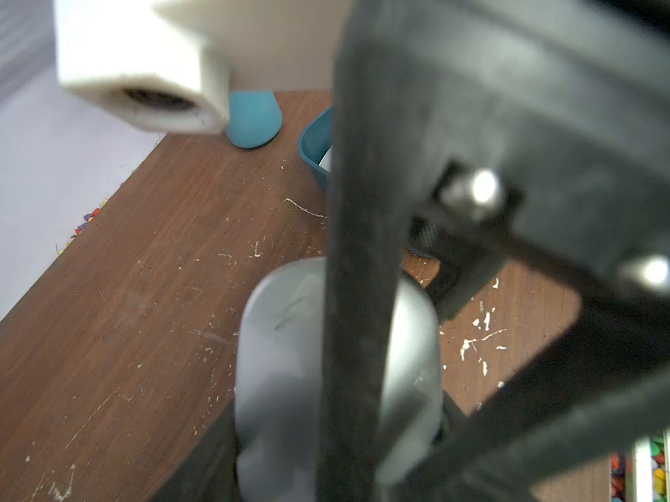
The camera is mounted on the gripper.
1. Does the surface at column 506, row 369 appear closer to the camera than the surface at column 233, row 248 in this picture?
yes
2. how far is it the surface at column 247, row 237 to the surface at column 562, row 482
Answer in a sentence.
My estimate is 38 cm.
3. what is distance between the surface at column 209, row 309 and the surface at column 175, row 418
Tell me briefly.
Just about 11 cm.
4. Determine the additional camera distance of the surface at column 247, row 237 over the surface at column 562, row 482. Tell me briefly.
Close to 17 cm.
5. Not the pixel distance, the real one: how far is the surface at column 266, row 135 from the surface at column 233, row 248? Answer in a sentence.
I'd say 19 cm.
